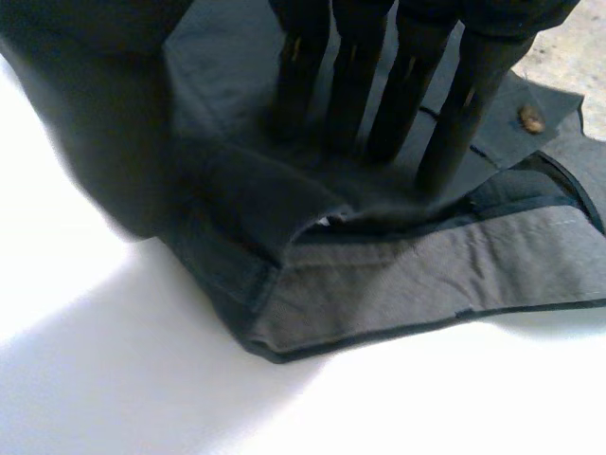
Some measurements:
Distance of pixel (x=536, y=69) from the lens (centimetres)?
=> 56.7 cm
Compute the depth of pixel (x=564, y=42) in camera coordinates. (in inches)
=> 21.1 in
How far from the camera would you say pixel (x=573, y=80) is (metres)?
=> 0.546 m
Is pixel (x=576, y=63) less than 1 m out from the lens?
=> Yes
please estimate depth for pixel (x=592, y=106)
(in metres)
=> 0.545 m
